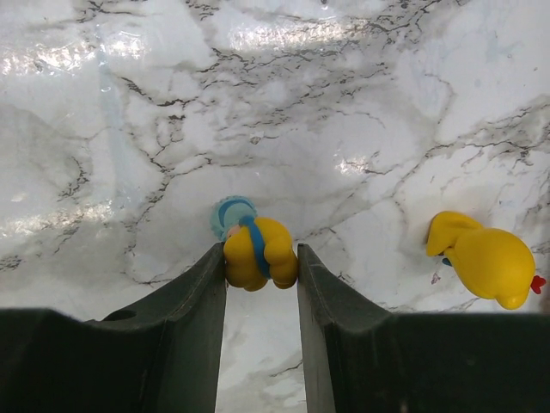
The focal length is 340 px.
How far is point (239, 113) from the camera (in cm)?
15.6
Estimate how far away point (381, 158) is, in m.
0.184
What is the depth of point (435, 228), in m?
0.205
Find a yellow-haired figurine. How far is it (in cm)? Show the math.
Position in the image: (491, 261)
Edge pixels: (471, 292), (498, 229)
Size in pixels = √((498 − 471)² + (292 − 229)²) = 69 px
Real size ≈ 3.7 cm
Depth = focal length × real size ÷ size in pixels = 340 × 3.7 ÷ 69 = 18.2 cm
